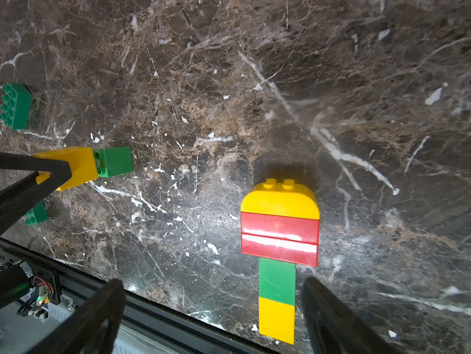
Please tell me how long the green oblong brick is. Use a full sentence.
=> At its longest, the green oblong brick measures roughly 0.071 m.
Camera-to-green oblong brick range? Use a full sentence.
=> The green oblong brick has a depth from the camera of 0.317 m.
